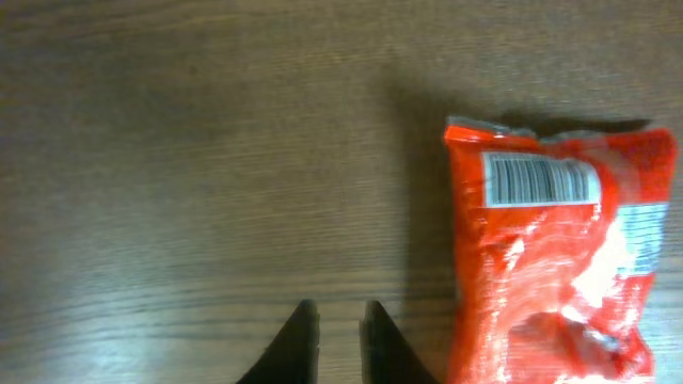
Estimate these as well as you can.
Question: If this image is rotated 90 degrees clockwise, would the red-orange crinkly plastic snack packet at (560, 196) end up above or below the gripper?
Answer: below

Question: Which half of the photo could you skip when looking for the red-orange crinkly plastic snack packet at (560, 196), right or left?
Answer: left

